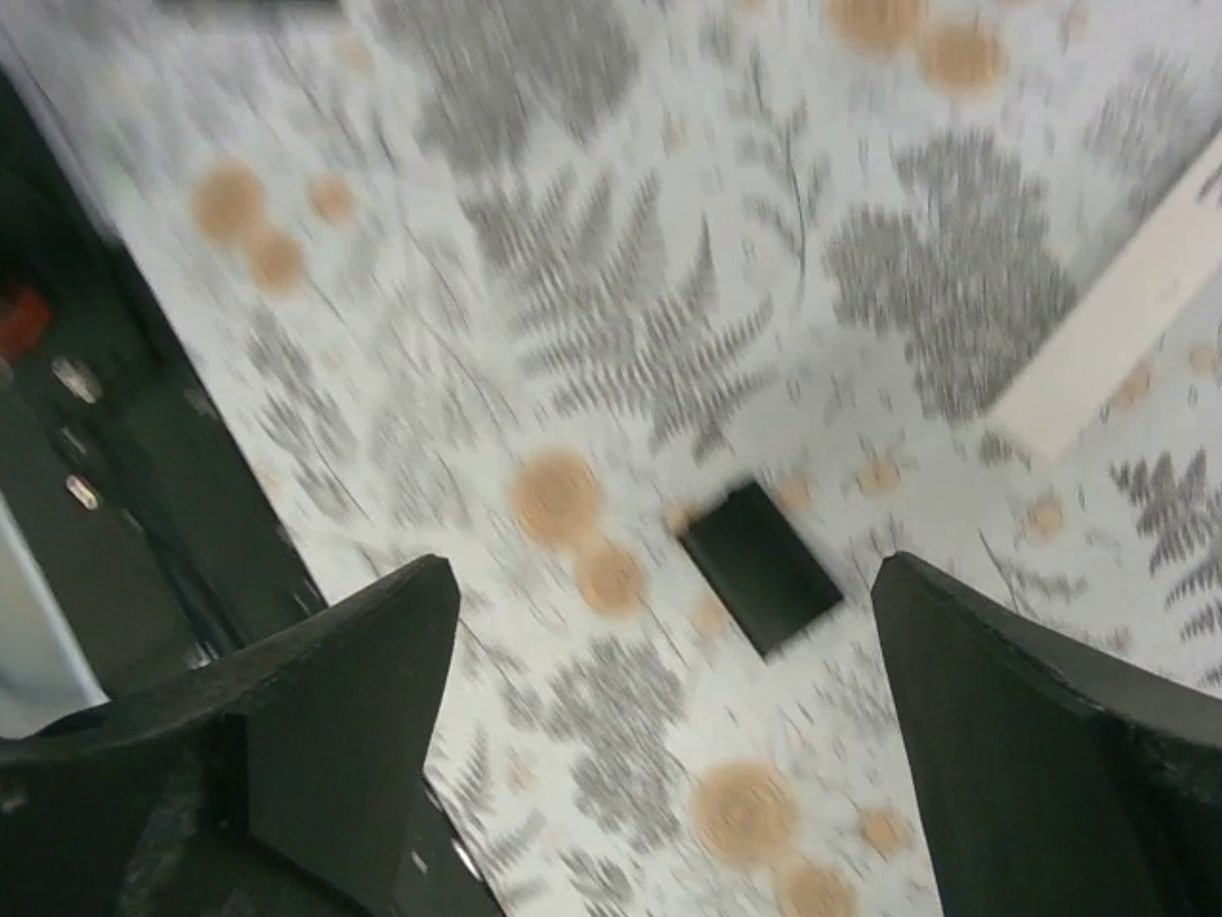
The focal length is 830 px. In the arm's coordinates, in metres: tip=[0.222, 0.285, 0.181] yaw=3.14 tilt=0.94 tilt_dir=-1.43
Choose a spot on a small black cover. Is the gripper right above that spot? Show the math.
Small black cover: at (762, 566)
Spot straight below the gripper: (759, 538)
Gap right in the image: about 0.002 m
Gap up in the image: about -0.011 m
Image right, in the arm's axes = (cos(yaw), sin(yaw)) = (cos(3.14), sin(3.14)) = (-1.000, 0.002)
Image up, in the arm's axes = (-sin(yaw), cos(yaw)) = (-0.002, -1.000)
Move = gap right * image right + gap up * image up = 0.002 * (-1.000, 0.002) + (-0.011) * (-0.002, -1.000) = (-0.002, 0.011) m
New position = tip + move = (0.222, 0.285) + (-0.002, 0.011) = (0.220, 0.296) m
Length of the move = sqrt((-0.002)^2 + 0.011^2) = 0.011 m
Lined up (within 0.02 m)? 0.011 < 0.02, so yes
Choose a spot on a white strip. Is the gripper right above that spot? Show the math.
White strip: at (1171, 268)
Spot straight below the gripper: (759, 538)
Gap right in the image: about 0.145 m
Gap up in the image: about 0.092 m
Image right, in the arm's axes = (cos(yaw), sin(yaw)) = (cos(3.14), sin(3.14)) = (-1.000, 0.002)
Image up, in the arm's axes = (-sin(yaw), cos(yaw)) = (-0.002, -1.000)
Move = gap right * image right + gap up * image up = 0.145 * (-1.000, 0.002) + 0.092 * (-0.002, -1.000) = (-0.145, -0.092) m
New position = tip + move = (0.222, 0.285) + (-0.145, -0.092) = (0.077, 0.193) m
Length of the move = sqrt((-0.145)^2 + (-0.092)^2) = 0.172 m
Lined up (within 0.02 m)? 0.172 >= 0.02, so no
